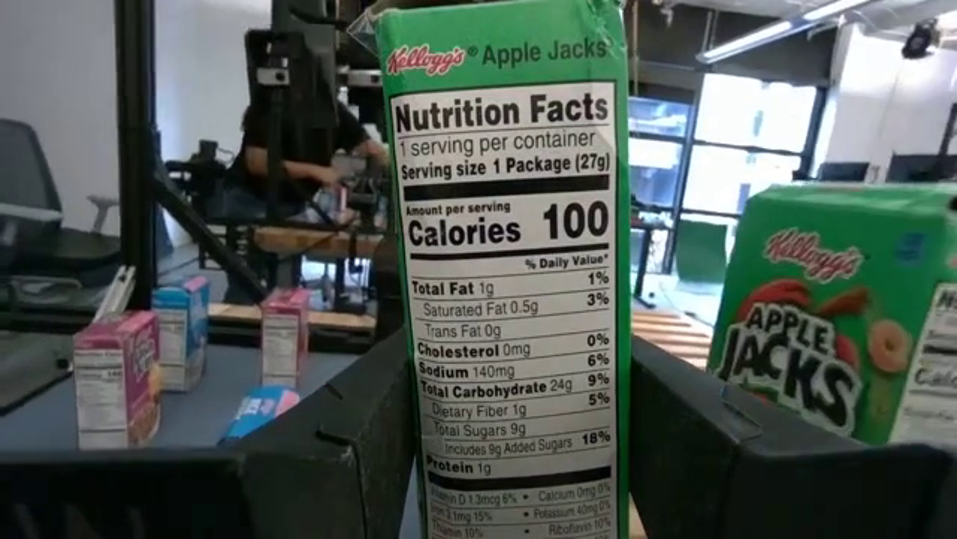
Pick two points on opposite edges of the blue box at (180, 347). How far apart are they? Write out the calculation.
True span ~ 12.4 cm
Edges: (180, 283), (180, 390)
Apparent span = 390 - 283 = 107 px
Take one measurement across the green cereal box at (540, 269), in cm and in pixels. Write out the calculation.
True span ~ 3.8 cm
Edges: (403, 273), (629, 268)
Apparent span = sqrt((629 - 403)**2 + (273 - 268)**2) = 226 px
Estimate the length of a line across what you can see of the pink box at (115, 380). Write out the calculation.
True span ~ 7.4 cm
Edges: (75, 383), (160, 378)
Apparent span = sqrt((160 - 75)**2 + (383 - 378)**2) = 85 px
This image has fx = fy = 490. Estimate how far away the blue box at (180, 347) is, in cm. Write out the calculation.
Depth = focal length * true span / apparent span = 490 * 12.4 / 107 = 56.8 cm
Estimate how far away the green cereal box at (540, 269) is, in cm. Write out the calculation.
Depth = focal length * true span / apparent span = 490 * 3.8 / 226 = 8.2 cm
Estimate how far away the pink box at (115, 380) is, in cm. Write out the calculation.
Depth = focal length * true span / apparent span = 490 * 7.4 / 85 = 42.7 cm
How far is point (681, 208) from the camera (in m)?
4.49
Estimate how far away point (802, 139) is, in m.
4.31
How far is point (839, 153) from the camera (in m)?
4.00
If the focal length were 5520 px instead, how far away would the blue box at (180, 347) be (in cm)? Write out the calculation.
Depth = focal length * true span / apparent span = 5520 * 12.4 / 107 = 639.7 cm
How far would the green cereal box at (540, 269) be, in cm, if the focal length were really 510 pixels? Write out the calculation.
Depth = focal length * true span / apparent span = 510 * 3.8 / 226 = 8.6 cm
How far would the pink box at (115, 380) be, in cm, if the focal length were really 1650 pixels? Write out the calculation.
Depth = focal length * true span / apparent span = 1650 * 7.4 / 85 = 143.6 cm
